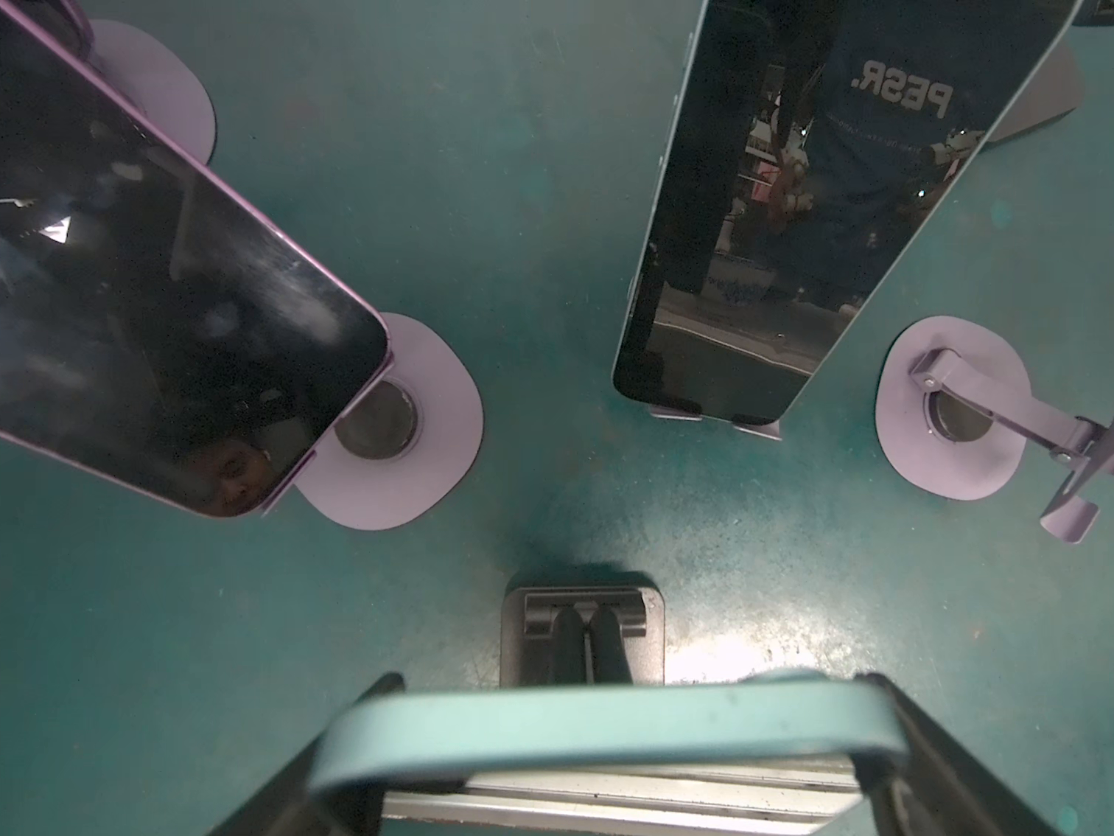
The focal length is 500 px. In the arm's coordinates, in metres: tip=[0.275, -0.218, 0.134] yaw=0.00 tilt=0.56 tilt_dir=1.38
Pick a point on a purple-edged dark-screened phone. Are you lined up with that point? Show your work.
Purple-edged dark-screened phone: at (122, 267)
Spot straight below the gripper: (587, 572)
Gap right in the image ≈ -0.109 m
Gap up in the image ≈ 0.085 m
Image right, in the arm's axes = (cos(yaw), sin(yaw)) = (cos(0.00), sin(0.00)) = (1.000, 0.000)
Image up, in the arm's axes = (-sin(yaw), cos(yaw)) = (0.000, 1.000)
Move = gap right × image right + gap up × image up = -0.109 × (1.000, 0.000) + 0.085 × (0.000, 1.000) = (-0.109, 0.085) m
Target = tip + move = (0.275, -0.218) + (-0.109, 0.085) = (0.166, -0.133) m
Length of the move = √((-0.109)² + 0.085²) = 0.138 m
Lined up (within 0.02 m)? 0.138 ≥ 0.02, so no
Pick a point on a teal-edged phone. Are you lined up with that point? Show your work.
Teal-edged phone: at (603, 723)
Spot straight below the gripper: (587, 572)
Gap right in the image ≈ -0.007 m, after correcting for the viewing angle (in raw pixels, the point is right of the landing spot)
Gap up in the image ≈ 0.017 m, after correcting for the viewing angle (in raw pixels, the point is below the landing spot)
Image right, in the arm's axes = (cos(yaw), sin(yaw)) = (cos(0.00), sin(0.00)) = (1.000, 0.000)
Image up, in the arm's axes = (-sin(yaw), cos(yaw)) = (0.000, 1.000)
Move = gap right × image right + gap up × image up = -0.007 × (1.000, 0.000) + 0.017 × (0.000, 1.000) = (-0.007, 0.017) m
Target = tip + move = (0.275, -0.218) + (-0.007, 0.017) = (0.268, -0.201) m
Length of the move = √((-0.007)² + 0.017²) = 0.018 m
Lined up (within 0.02 m)? 0.018 < 0.02, so yes
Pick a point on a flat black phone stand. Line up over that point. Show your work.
Flat black phone stand: at (658, 643)
Spot straight below the gripper: (587, 572)
Gap right in the image ≈ 0.031 m
Gap up in the image ≈ -0.029 m
Image right, in the arm's axes = (cos(yaw), sin(yaw)) = (cos(0.00), sin(0.00)) = (1.000, 0.000)
Image up, in the arm's axes = (-sin(yaw), cos(yaw)) = (0.000, 1.000)
Move = gap right × image right + gap up × image up = 0.031 × (1.000, 0.000) + (-0.029) × (0.000, 1.000) = (0.031, -0.029) m
Target = tip + move = (0.275, -0.218) + (0.031, -0.029) = (0.306, -0.247) m
Length of the move = √(0.031² + (-0.029)²) = 0.042 m
Lined up to begin with (within 0.02 m)? 0.042 ≥ 0.02, so no
